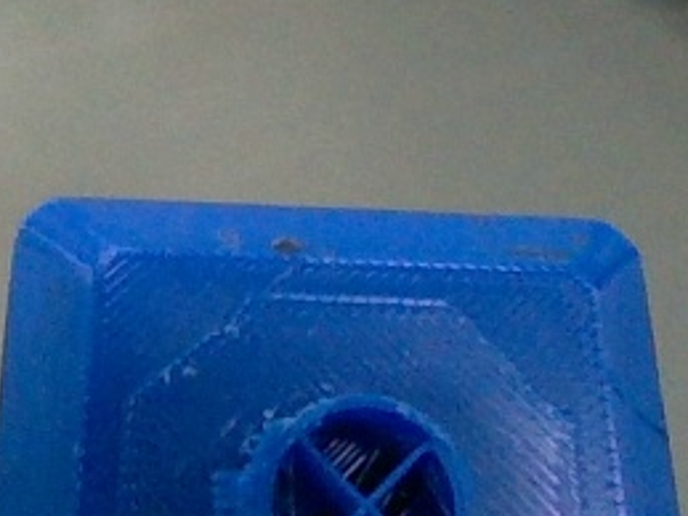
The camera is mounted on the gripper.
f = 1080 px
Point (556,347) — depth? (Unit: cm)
7.2 centimeters.
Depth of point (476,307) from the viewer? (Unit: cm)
7.1 centimeters.
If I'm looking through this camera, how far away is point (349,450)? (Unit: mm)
67 millimeters.
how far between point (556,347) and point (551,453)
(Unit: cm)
0.7 centimeters.
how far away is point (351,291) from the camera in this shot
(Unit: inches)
2.8 inches.
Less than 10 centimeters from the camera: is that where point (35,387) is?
Yes.
